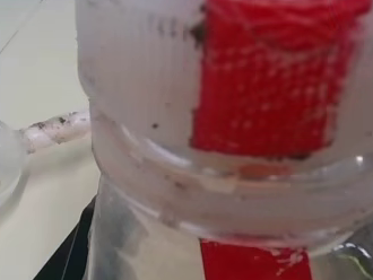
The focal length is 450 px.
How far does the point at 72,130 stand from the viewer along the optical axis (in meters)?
0.267

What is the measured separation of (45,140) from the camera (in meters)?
0.261

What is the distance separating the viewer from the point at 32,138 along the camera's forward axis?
0.258 metres

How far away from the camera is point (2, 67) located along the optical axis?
1.522 feet

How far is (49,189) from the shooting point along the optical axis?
0.957ft

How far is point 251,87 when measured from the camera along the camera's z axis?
8.2cm

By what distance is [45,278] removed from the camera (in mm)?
68

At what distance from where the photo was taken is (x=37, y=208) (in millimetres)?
279

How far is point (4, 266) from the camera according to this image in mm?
244
